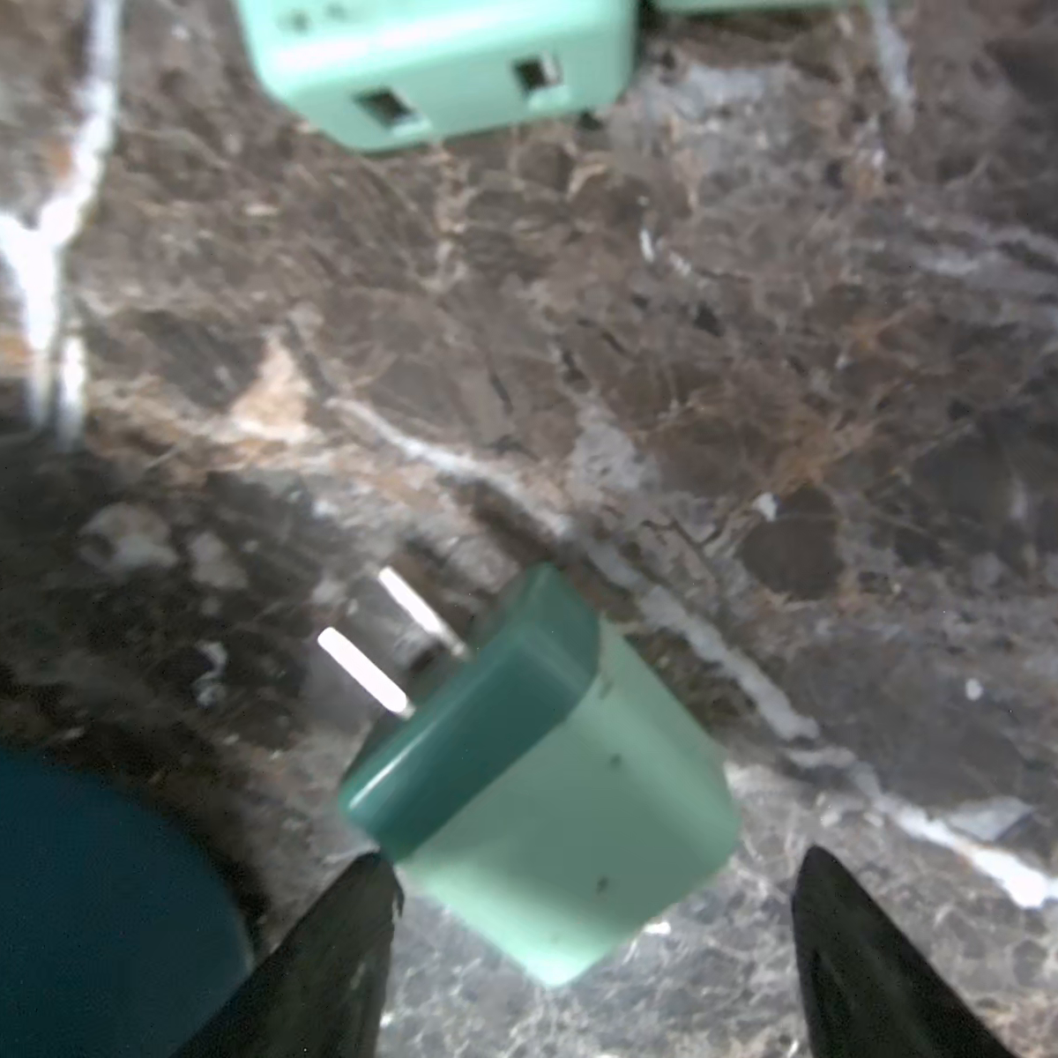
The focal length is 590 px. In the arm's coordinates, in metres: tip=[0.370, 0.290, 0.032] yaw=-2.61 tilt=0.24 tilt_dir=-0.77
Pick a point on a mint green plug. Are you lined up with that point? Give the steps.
Mint green plug: at (394, 71)
Where the gripper would land: (586, 877)
Error right in the image ≈ -0.020 m
Error up in the image ≈ 0.101 m
Image right, in the arm's axes = (cos(yaw), sin(yaw)) = (cos(-2.61), sin(-2.61)) = (-0.862, -0.507)
Image up, in the arm's axes = (-sin(yaw), cos(yaw)) = (0.507, -0.862)
Move = error right × image right + error up × image up = -0.020 × (-0.862, -0.507) + 0.101 × (0.507, -0.862) = (0.068, -0.077) m
Target = tip + move = (0.370, 0.290) + (0.068, -0.077) = (0.438, 0.213) m
Length of the move = √(0.068² + (-0.077)²) = 0.103 m
Lined up (within 0.02 m)? 0.103 ≥ 0.02, so no
